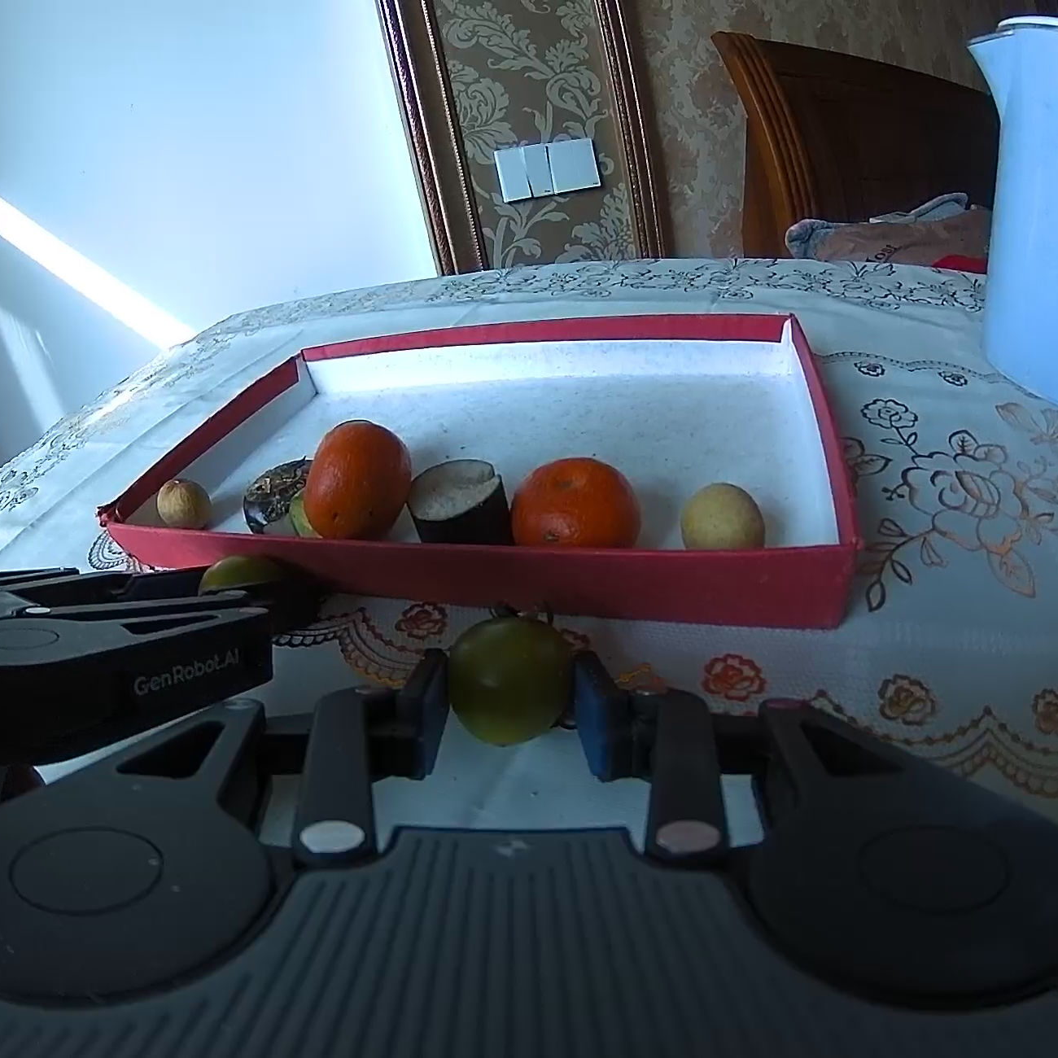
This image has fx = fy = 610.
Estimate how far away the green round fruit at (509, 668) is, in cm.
14.2
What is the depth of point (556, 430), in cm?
29.2
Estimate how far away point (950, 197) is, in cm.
105.2
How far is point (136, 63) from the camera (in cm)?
62.5
